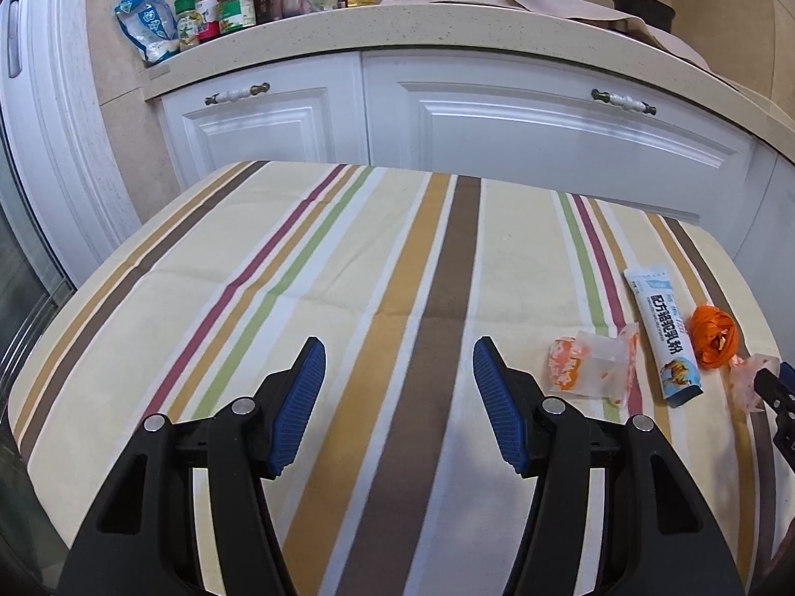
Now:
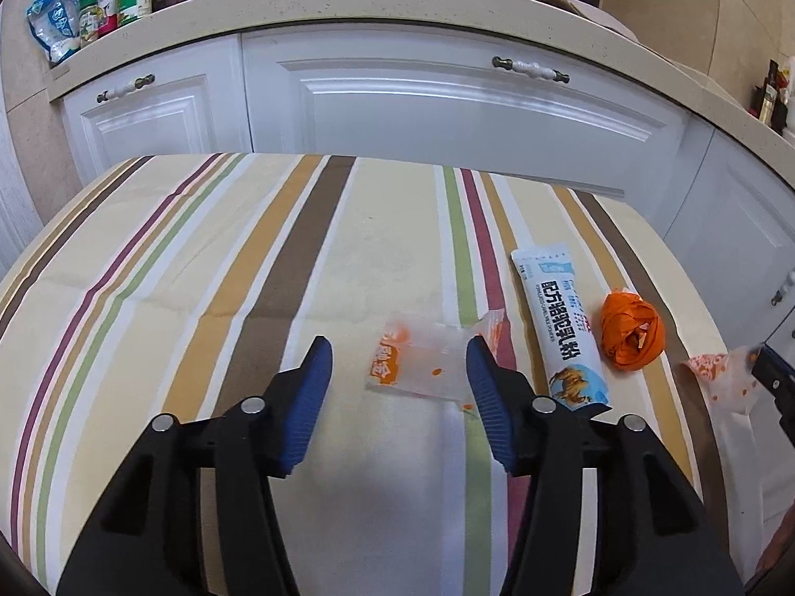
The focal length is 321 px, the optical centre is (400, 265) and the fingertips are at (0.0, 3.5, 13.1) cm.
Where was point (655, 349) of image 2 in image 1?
[732, 351]
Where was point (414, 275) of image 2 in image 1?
[554, 287]
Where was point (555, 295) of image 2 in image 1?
[662, 305]
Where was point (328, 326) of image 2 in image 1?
[495, 327]
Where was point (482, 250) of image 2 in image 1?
[601, 268]
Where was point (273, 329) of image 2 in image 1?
[448, 328]
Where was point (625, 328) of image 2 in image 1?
[711, 333]
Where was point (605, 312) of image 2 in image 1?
[694, 321]
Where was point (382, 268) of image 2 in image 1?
[528, 280]
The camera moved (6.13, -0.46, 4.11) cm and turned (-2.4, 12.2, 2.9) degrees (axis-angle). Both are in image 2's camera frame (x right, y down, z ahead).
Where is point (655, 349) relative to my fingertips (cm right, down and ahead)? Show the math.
Match in image 1: (732, 351)
Lens distortion: too large to triangulate
Depth by eye ≈ 13.7 cm
Right of the camera ≈ 14.8 cm
Down from the camera ≈ 4.9 cm
From the fingertips = (right, down, depth) − fingertips = (14.8, 4.9, 13.7) − (0.0, 3.5, 13.1) = (14.8, 1.4, 0.6) cm
Would closing now pinch that exact spot? no
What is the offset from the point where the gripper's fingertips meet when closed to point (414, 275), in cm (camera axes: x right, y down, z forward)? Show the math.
Match in image 1: (554, 287)
Lens distortion: too large to triangulate
Depth by eye ≈ 21.3 cm
Right of the camera = (x − centre x) × depth ÷ focal length = (414 − 400) × 21.3 ÷ 321 = 0.9 cm
Down from the camera = (y − centre y) × depth ÷ focal length = (275 − 265) × 21.3 ÷ 321 = 0.7 cm
From the fingertips = (right, down, depth) − fingertips = (0.9, 0.7, 21.3) − (0.0, 3.5, 13.1) = (0.9, -2.8, 8.2) cm
Would closing now pinch that exact spot? no
